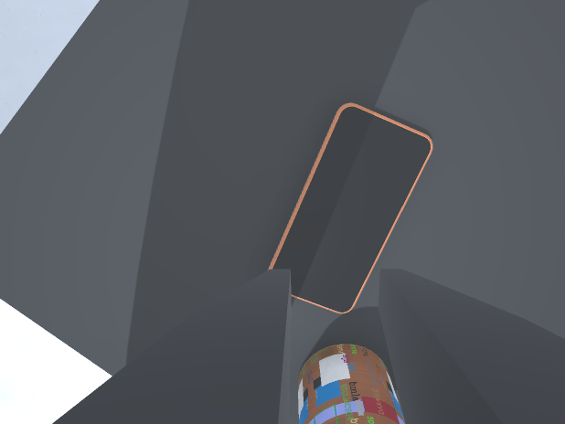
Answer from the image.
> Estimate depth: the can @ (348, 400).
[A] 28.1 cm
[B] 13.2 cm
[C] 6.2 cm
[A]
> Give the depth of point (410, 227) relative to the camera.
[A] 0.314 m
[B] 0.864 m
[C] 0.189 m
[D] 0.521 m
[A]
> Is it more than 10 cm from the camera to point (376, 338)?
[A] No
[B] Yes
[B]
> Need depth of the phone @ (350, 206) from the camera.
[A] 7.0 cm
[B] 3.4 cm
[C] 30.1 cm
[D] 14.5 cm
[C]
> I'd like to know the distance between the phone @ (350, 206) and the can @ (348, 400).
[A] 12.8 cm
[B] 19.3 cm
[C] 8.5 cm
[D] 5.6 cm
[A]
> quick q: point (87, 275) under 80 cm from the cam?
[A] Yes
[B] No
[A]
